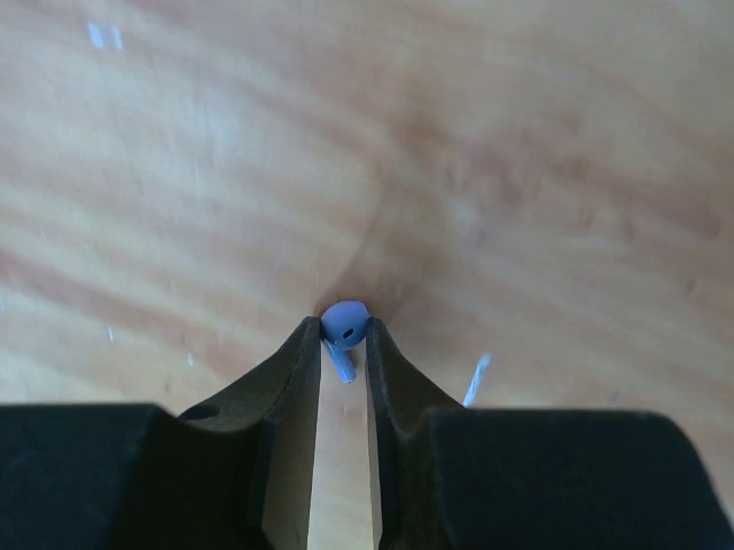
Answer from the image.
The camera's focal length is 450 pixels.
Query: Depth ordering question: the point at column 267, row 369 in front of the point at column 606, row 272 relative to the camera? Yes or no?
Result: Yes.
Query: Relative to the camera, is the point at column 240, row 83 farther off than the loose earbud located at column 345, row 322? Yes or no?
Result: No.
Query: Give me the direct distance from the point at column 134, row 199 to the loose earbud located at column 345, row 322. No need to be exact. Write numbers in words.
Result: Eight centimetres.
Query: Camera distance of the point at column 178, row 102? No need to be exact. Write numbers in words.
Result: Twelve centimetres.
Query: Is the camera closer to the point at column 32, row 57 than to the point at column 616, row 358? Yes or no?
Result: Yes.
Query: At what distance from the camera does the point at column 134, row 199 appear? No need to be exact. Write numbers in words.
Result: Fourteen centimetres.
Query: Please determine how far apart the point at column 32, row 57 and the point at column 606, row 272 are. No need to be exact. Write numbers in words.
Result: Eighteen centimetres.
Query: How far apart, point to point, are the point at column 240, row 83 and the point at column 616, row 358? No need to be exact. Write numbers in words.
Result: Fifteen centimetres.
